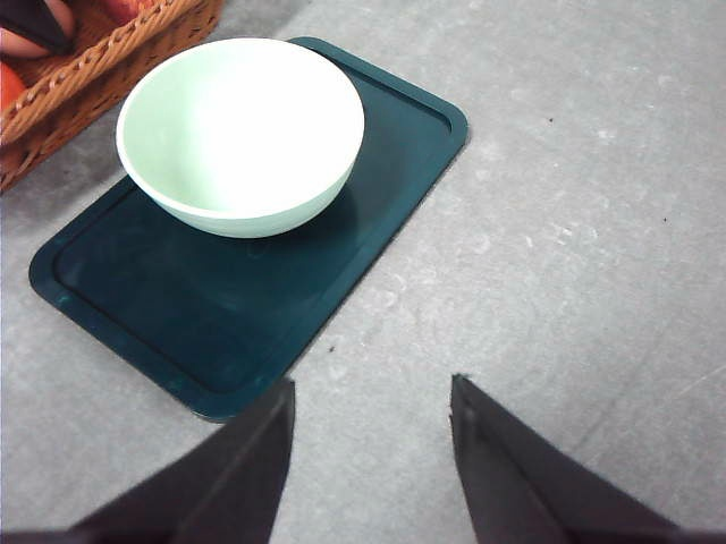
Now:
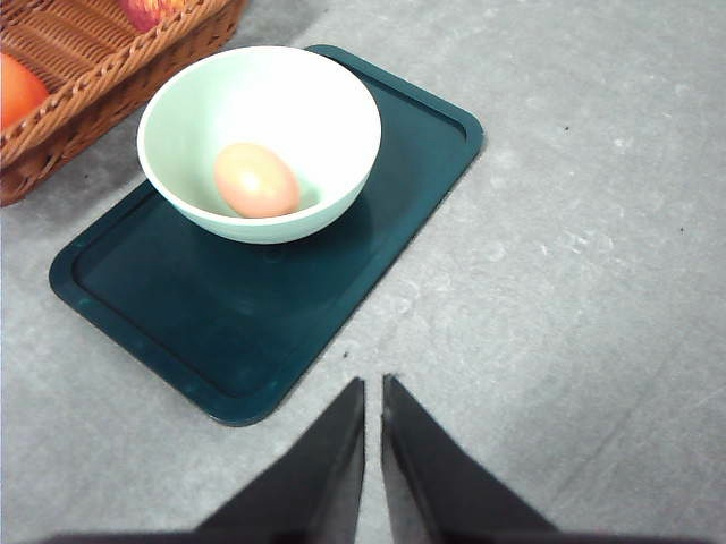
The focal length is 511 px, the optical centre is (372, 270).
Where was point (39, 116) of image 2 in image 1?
[15, 110]
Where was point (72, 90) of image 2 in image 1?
[48, 84]
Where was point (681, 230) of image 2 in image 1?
[664, 221]
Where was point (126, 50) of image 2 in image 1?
[104, 43]
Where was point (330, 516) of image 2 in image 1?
on the gripper
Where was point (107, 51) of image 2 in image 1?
[85, 45]
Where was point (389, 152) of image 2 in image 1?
[374, 144]
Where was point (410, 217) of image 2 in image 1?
[395, 210]
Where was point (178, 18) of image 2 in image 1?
[157, 11]
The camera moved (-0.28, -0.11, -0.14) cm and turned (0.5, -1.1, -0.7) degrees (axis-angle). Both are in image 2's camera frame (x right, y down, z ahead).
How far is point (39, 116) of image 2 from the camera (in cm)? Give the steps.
In image 1: (15, 110)
Lens distortion: small
With the camera's turn undone = (15, 110) rotated by (-0.5, 1.1, 0.7) degrees = (32, 113)
Shift in x = 32 - 39 = -7 px, too small to triangulate
Estimated depth ≈ 27.2 cm
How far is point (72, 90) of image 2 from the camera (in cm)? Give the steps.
In image 1: (48, 84)
Lens distortion: small
With the camera's turn undone = (48, 84) rotated by (-0.5, 1.1, 0.7) degrees = (65, 87)
Shift in x = 65 - 72 = -7 px, too small to triangulate
Estimated depth ≈ 28.4 cm
